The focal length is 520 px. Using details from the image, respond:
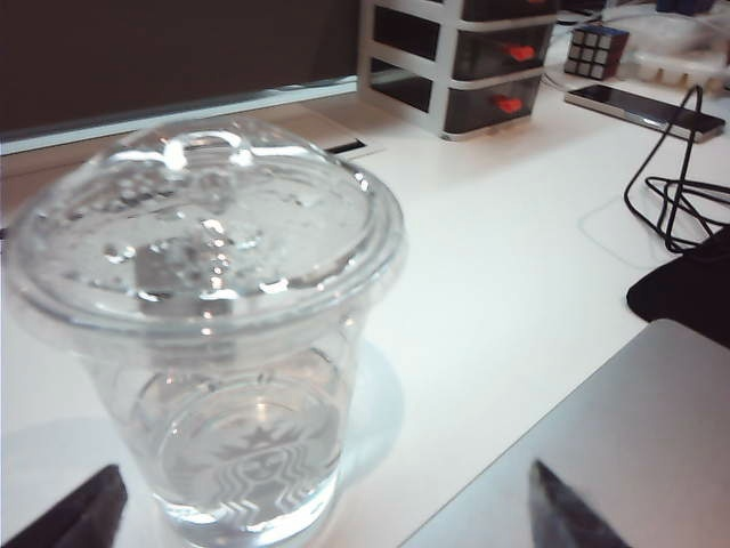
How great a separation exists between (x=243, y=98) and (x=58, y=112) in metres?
0.185

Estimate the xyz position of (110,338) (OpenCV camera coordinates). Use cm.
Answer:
(-5.2, 1.2, 10.2)

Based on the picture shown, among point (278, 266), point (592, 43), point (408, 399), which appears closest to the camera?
point (278, 266)

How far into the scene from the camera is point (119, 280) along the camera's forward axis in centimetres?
10.8

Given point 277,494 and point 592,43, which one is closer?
point 277,494

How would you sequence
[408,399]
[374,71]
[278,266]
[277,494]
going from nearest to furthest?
[278,266] → [277,494] → [408,399] → [374,71]

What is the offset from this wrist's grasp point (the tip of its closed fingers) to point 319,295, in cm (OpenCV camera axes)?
(-0.3, -3.3, 2.2)

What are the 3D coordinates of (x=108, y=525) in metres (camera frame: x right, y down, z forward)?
(-0.044, 0.041, 0.086)

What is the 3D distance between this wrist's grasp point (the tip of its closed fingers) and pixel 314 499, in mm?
92

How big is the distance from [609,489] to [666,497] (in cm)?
2.0

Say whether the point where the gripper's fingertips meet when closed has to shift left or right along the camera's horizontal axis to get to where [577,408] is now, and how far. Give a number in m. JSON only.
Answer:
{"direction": "right", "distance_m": 0.093}

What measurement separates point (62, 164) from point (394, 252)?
0.284m

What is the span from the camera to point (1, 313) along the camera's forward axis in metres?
0.272

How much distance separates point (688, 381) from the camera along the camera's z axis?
0.231 metres

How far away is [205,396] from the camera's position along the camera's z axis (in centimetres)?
12.5

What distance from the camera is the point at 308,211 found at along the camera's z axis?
133mm

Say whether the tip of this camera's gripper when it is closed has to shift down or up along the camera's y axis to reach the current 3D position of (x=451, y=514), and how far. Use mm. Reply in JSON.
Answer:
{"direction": "down", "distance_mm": 42}

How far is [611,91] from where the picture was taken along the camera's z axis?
2.098 ft

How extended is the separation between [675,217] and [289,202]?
0.373m

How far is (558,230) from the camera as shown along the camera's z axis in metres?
0.379

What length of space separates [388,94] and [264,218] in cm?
46.3

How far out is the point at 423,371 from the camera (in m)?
0.257

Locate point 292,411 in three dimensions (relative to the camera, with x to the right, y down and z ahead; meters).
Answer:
(-0.021, 0.036, 0.135)

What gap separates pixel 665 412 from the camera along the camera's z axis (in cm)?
21.5

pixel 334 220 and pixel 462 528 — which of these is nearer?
pixel 334 220

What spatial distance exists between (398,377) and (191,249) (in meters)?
0.155

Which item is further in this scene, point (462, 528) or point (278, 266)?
point (462, 528)
